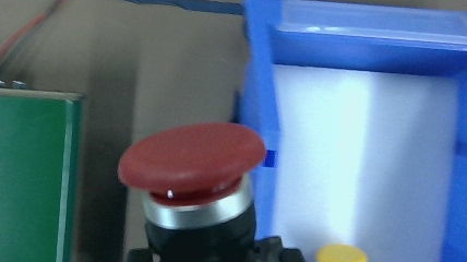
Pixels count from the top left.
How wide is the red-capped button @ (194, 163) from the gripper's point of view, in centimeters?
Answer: 4.2cm.
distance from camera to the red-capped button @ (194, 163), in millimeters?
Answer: 137mm.
